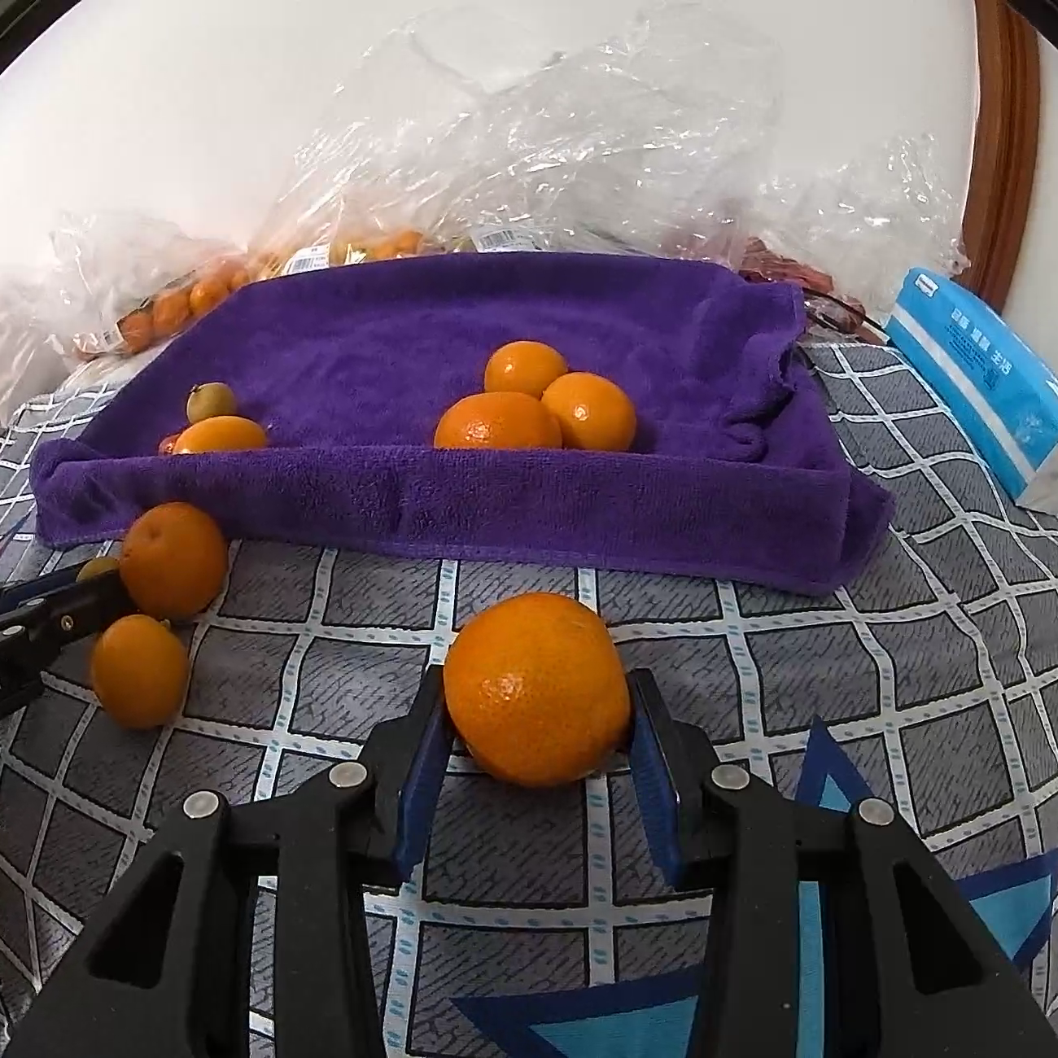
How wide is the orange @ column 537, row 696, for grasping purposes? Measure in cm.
approx. 3.7 cm
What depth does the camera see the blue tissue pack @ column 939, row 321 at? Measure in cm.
approx. 19.7 cm
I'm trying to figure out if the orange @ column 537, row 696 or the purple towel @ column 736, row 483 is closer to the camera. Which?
the orange
